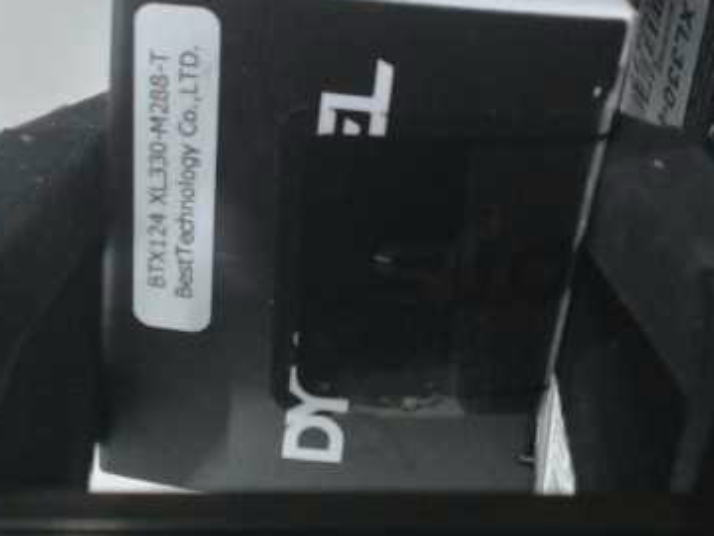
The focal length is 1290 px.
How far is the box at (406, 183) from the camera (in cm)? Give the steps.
Actual size: about 4.7 cm
Edges: (112, 156), (587, 200)
Size in the image = sqrt((587 - 112)^2 + (200 - 156)^2) = 477 px
Distance = focal length * actual size / size in the image = 1290 * 4.7 / 477 = 12.7 cm
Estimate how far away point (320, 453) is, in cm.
14.1
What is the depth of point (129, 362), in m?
0.139
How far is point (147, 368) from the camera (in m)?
0.139
